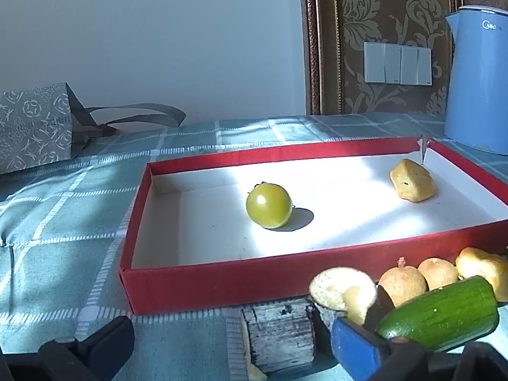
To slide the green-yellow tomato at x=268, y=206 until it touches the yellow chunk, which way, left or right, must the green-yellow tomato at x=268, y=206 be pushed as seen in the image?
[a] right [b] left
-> a
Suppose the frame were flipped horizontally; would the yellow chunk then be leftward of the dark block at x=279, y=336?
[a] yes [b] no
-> a
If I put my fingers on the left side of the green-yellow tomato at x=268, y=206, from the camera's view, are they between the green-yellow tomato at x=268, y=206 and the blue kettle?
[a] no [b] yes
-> a
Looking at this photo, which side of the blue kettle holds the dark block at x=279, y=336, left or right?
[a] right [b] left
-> b
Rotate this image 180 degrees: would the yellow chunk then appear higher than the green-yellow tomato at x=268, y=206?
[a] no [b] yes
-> b
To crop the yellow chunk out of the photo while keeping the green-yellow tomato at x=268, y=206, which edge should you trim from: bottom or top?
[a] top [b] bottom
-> b
